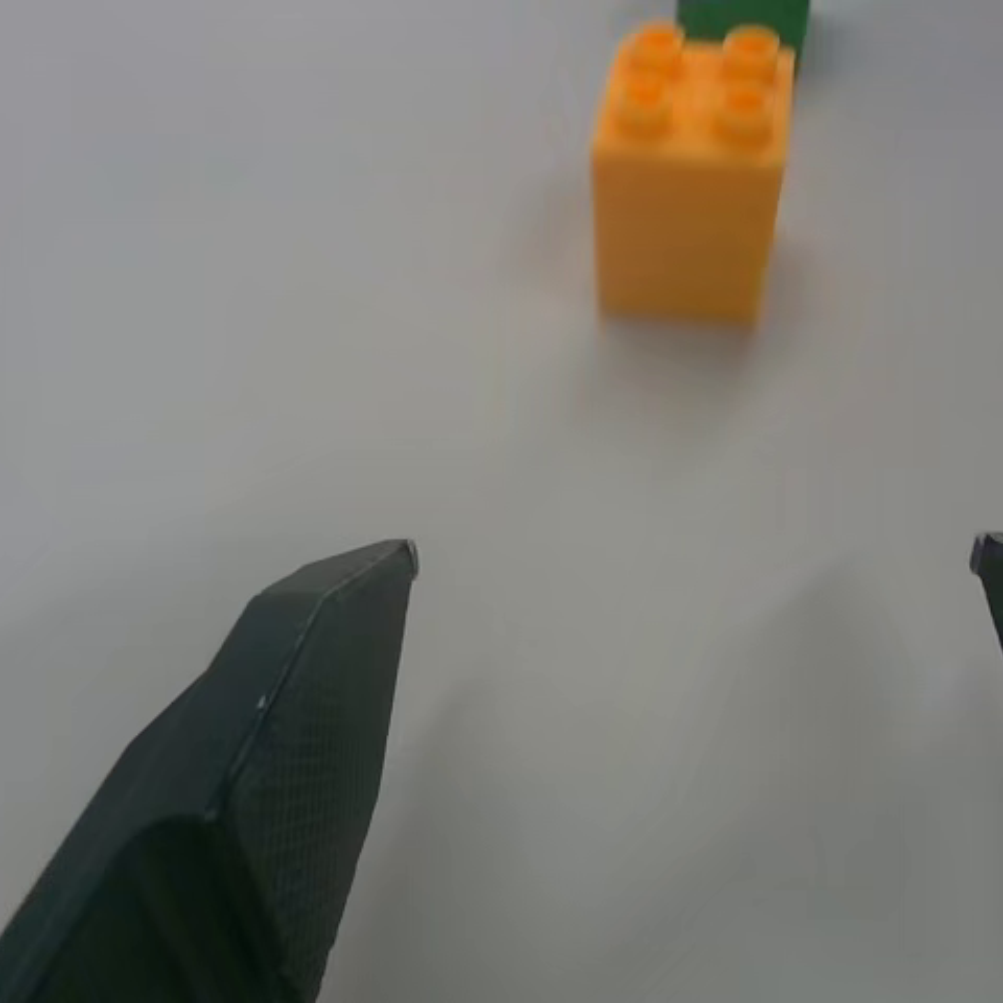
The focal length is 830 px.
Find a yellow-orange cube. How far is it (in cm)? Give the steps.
Position in the image: (692, 136)
Edges: (678, 318), (697, 43)
Size in pixels = √((697 − 678)² + (318 − 43)²) = 276 px
True size ≈ 4.8 cm
Distance = focal length × true size ÷ size in pixels = 830 × 4.8 ÷ 276 = 14.4 cm
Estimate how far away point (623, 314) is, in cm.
15.9
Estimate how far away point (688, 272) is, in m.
0.149
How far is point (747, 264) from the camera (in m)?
0.146
